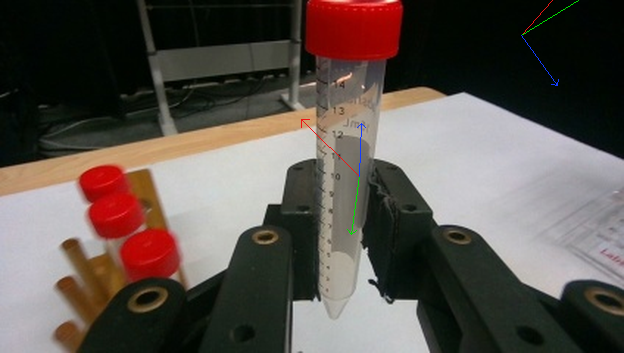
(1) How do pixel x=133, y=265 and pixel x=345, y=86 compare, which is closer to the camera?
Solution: Pixel x=345, y=86
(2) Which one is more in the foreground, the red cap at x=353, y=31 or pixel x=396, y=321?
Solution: The red cap at x=353, y=31
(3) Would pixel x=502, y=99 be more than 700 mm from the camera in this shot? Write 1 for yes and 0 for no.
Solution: 1
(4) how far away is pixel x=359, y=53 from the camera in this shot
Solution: 66 mm
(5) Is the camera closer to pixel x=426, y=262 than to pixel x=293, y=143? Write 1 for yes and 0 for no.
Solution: 1
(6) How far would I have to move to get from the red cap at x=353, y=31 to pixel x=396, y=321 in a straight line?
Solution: 235 mm
